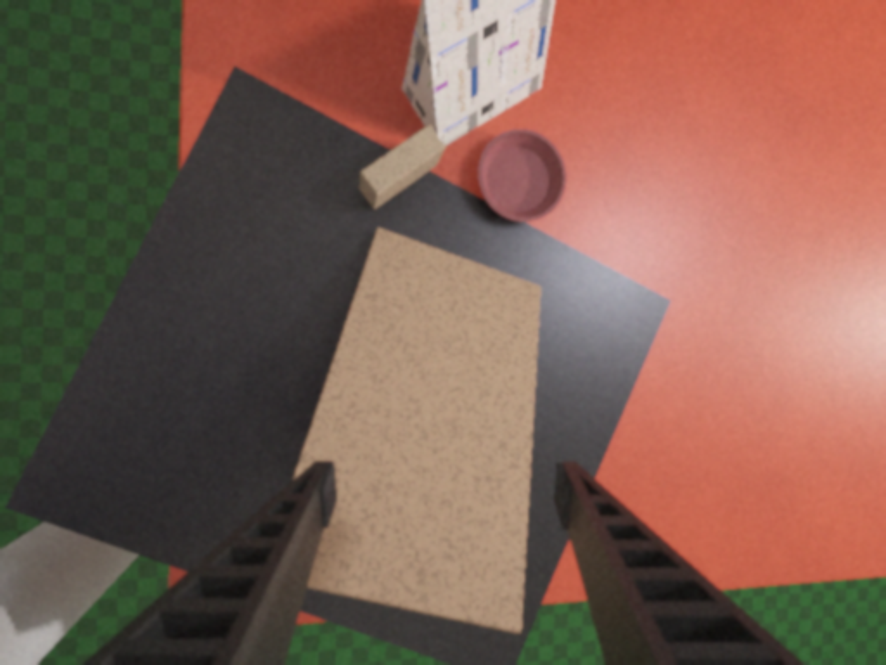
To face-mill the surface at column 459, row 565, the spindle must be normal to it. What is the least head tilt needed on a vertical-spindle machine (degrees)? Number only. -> 32
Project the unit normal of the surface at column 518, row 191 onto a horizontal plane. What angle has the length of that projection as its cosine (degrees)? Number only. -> 90
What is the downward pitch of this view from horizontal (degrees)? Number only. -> 79
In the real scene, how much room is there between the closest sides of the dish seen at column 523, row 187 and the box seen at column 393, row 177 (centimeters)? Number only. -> 2.8
